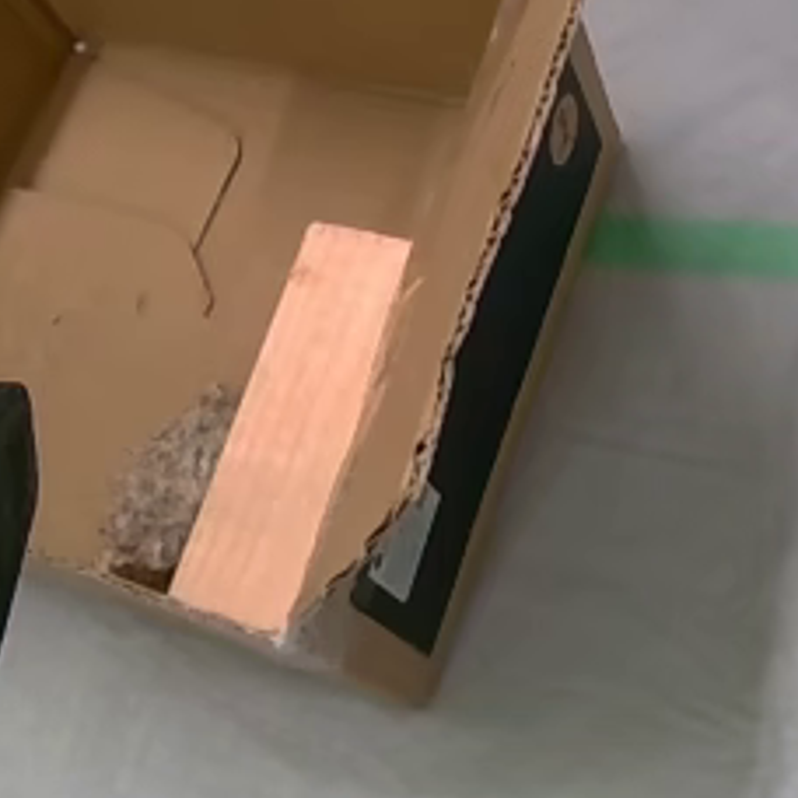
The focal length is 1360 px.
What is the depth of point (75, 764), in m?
0.41
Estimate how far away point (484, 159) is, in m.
0.29
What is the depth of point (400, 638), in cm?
36.2
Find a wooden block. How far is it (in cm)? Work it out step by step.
Position in the image: (239, 575)
Endpoints: (225, 616), (370, 233)
Apparent size = sqrt((370 - 225)^2 + (616 - 233)^2) = 410 px
True size ≈ 11.8 cm
Distance from the camera = focal length * true size / apparent size = 1360 * 11.8 / 410 = 39.1 cm
